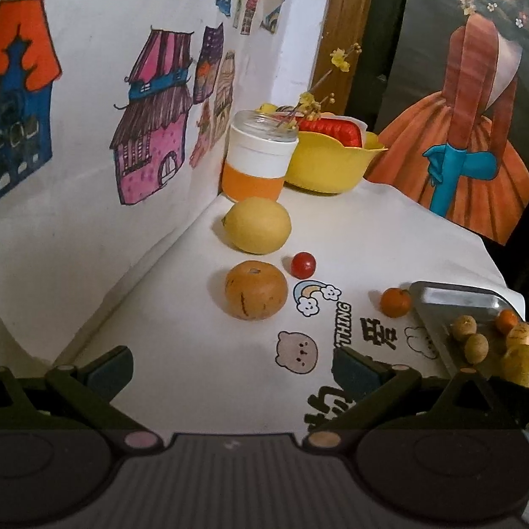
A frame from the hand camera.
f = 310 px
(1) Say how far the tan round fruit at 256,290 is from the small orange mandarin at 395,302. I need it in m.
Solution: Looks like 0.143 m.
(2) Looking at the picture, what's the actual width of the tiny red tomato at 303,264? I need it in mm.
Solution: My estimate is 25 mm.
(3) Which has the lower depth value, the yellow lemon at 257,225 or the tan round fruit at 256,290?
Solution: Should be the tan round fruit.
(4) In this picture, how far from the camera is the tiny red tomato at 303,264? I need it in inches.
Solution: 11.2 in.
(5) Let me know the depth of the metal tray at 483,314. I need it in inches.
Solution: Close to 11.7 in.
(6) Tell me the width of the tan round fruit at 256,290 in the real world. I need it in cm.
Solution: Probably around 4.7 cm.
